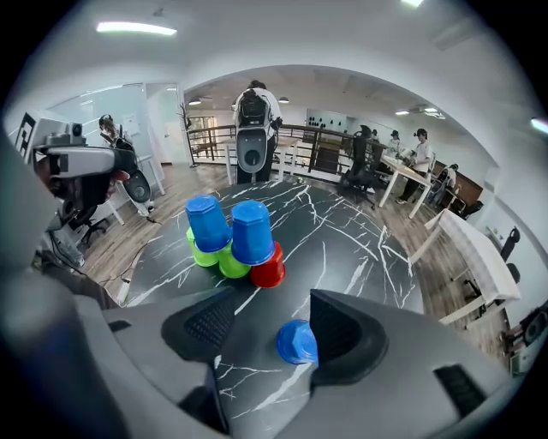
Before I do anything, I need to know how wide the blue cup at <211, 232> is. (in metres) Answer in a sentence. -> From the image, the width of the blue cup at <211, 232> is estimated at 0.050 meters.
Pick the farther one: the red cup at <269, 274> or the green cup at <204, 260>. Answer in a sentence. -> Between the red cup at <269, 274> and the green cup at <204, 260>, the more distant from the lens is the green cup.
